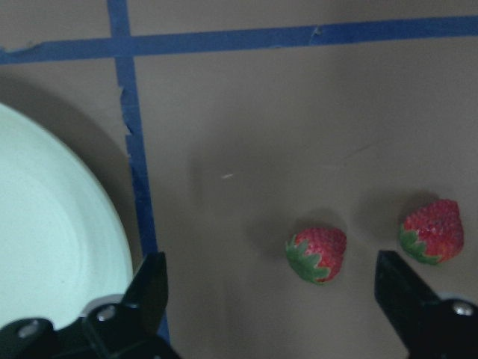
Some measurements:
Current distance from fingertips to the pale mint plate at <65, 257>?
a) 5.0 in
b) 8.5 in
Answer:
a)
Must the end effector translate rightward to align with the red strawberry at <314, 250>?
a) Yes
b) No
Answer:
a)
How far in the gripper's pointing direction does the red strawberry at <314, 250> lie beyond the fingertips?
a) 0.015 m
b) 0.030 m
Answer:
b)
